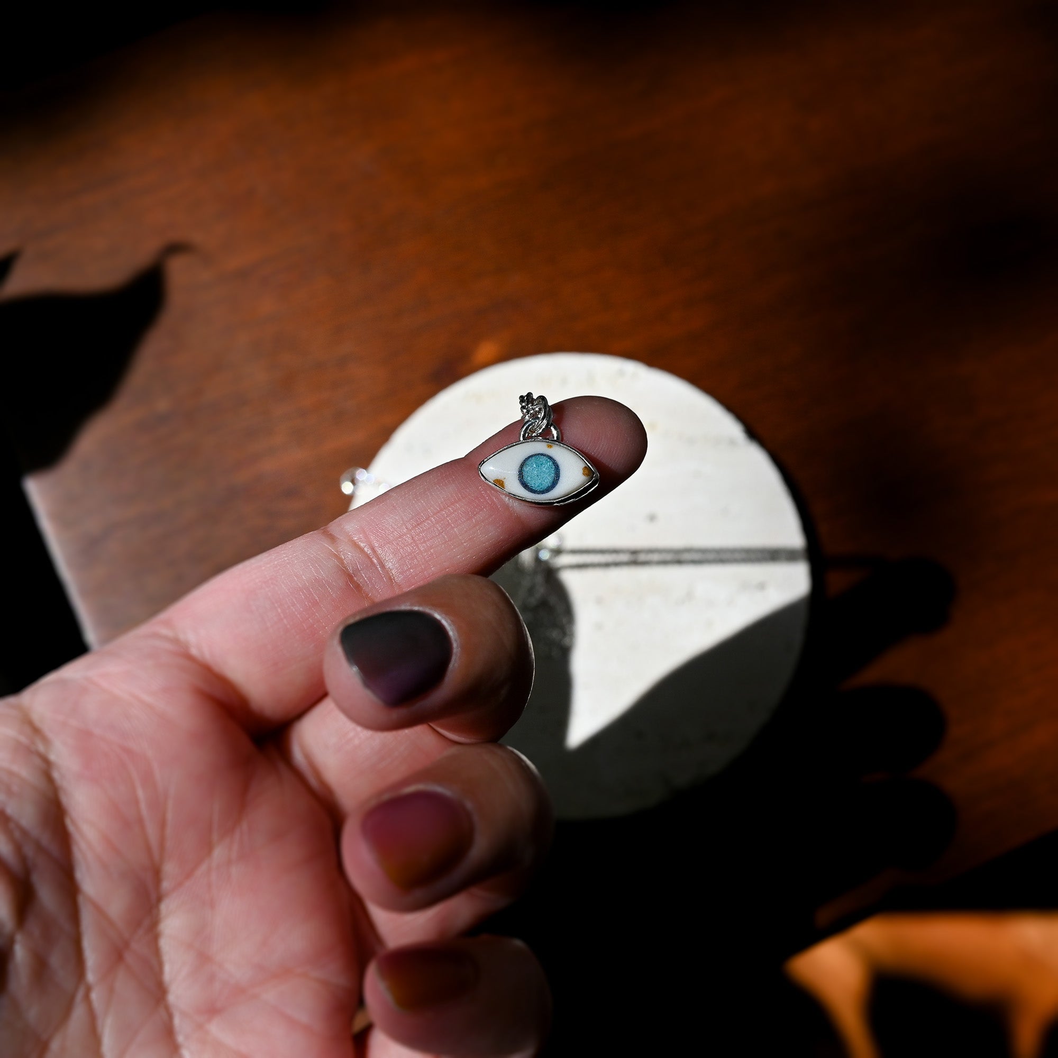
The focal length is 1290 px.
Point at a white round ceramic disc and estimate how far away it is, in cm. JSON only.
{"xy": [639, 584], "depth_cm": 23.8}
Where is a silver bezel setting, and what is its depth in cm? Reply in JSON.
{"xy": [544, 501], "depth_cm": 19.8}
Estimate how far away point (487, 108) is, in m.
0.297
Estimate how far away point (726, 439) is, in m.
0.245
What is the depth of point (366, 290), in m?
0.280
